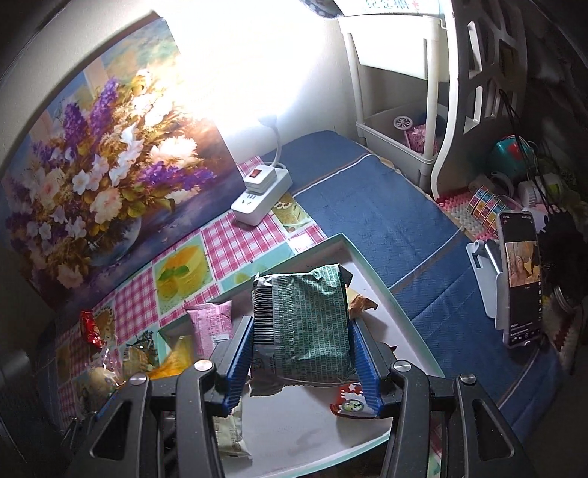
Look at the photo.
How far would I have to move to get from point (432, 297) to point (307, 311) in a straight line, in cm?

21.1

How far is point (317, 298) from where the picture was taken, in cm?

11.0

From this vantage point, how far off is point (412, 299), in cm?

24.4

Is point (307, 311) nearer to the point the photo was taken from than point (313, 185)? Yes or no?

yes

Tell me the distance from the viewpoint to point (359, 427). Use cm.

17.3

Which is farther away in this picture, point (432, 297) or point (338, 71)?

point (338, 71)

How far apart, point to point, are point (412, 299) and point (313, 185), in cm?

25.3

